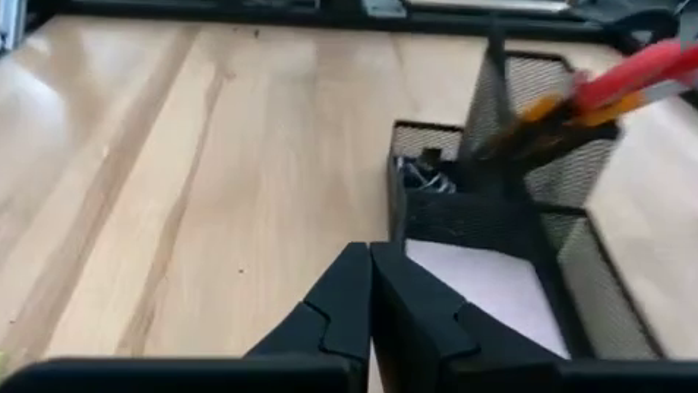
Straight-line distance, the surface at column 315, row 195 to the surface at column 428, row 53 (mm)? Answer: The direct distance between the surface at column 315, row 195 and the surface at column 428, row 53 works out to 303 mm.
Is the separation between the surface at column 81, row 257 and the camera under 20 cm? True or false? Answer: false
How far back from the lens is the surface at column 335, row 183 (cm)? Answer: Along the camera's viewing axis, the surface at column 335, row 183 is 34.9 cm out.
